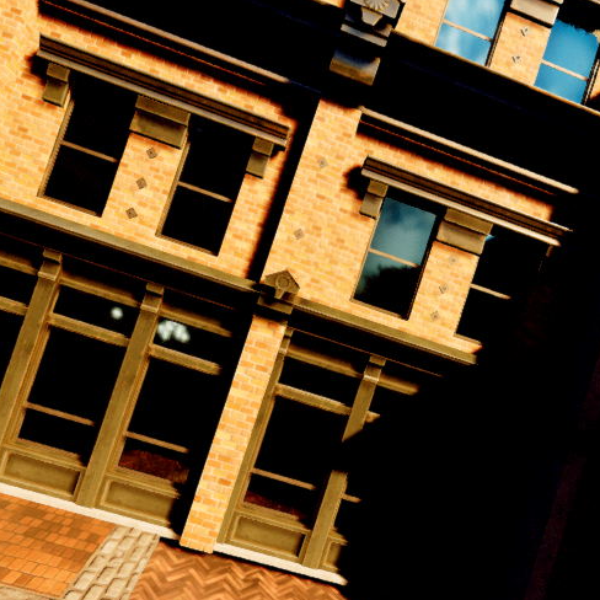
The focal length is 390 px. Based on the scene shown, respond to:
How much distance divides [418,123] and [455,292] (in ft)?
9.23

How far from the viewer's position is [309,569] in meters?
5.80

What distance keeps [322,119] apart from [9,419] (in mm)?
6396

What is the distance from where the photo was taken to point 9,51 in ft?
19.4

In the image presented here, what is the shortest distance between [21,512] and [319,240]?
564 cm

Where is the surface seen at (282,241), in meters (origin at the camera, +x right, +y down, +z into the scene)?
(-0.25, -0.87, 6.00)

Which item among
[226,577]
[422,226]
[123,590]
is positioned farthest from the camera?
[422,226]

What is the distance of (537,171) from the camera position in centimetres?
663

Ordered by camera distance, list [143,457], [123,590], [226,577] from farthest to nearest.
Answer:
[143,457]
[226,577]
[123,590]

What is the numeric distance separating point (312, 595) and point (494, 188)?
696 centimetres

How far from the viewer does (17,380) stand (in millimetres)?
5760

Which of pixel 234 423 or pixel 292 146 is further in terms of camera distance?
pixel 292 146

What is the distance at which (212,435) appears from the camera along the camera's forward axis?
5874 mm

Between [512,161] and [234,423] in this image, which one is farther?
[512,161]

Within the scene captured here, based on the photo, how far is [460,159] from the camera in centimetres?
650

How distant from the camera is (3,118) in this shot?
20.0 ft

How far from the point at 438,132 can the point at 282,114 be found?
2.56 m

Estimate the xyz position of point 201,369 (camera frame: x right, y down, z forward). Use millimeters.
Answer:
(-1484, 1065, 5957)

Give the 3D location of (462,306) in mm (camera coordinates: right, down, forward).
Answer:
(2726, 124, 6470)

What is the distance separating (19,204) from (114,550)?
4.93m

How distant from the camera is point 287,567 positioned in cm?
576

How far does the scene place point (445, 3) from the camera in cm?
662

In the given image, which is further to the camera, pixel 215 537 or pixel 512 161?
pixel 512 161
